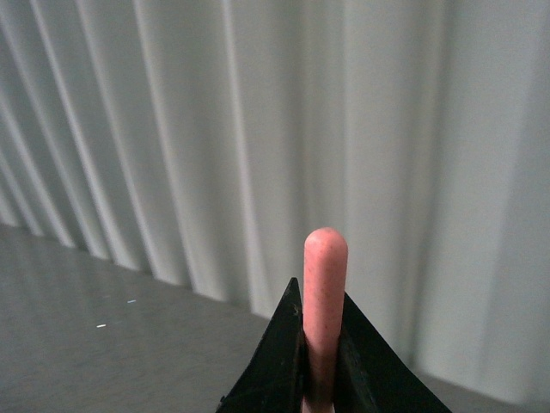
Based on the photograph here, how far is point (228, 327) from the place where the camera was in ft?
2.00

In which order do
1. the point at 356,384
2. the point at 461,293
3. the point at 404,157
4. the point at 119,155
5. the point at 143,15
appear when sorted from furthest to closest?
the point at 119,155, the point at 143,15, the point at 461,293, the point at 404,157, the point at 356,384

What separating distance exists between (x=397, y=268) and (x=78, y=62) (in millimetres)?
627

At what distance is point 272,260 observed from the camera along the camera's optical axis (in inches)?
22.12

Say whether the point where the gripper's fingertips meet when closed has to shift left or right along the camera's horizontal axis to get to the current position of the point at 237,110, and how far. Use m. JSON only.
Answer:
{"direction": "left", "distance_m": 0.060}

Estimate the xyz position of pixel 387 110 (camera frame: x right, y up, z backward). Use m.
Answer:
(0.127, 0.114, -0.388)

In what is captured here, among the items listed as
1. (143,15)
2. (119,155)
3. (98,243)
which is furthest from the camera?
(98,243)

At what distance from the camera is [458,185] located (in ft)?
1.28

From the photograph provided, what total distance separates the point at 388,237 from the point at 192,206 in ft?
1.08

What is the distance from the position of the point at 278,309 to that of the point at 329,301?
1.6 cm

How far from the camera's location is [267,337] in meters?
0.07

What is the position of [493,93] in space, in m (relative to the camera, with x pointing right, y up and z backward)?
(0.219, 0.118, -0.340)

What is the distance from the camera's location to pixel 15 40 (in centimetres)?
63.7

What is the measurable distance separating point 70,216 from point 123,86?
471mm

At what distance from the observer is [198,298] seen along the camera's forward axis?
0.70 meters

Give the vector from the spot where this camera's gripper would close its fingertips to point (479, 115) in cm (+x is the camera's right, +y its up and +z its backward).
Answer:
(20.6, 12.2, -25.4)

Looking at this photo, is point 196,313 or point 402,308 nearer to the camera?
point 402,308

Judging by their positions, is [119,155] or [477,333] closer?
[477,333]

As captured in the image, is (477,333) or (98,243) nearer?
(477,333)

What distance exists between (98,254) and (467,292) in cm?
81.4

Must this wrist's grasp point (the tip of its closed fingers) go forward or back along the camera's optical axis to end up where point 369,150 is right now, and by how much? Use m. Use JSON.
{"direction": "forward", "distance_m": 0.315}

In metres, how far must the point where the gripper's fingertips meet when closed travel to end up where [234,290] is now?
0.59

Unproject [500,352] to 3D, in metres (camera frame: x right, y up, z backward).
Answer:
(0.292, -0.183, -0.439)

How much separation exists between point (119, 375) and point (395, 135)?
1.743ft

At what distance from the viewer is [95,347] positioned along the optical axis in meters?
0.59

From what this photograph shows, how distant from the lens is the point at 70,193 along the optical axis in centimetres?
79.5

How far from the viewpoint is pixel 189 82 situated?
0.50m
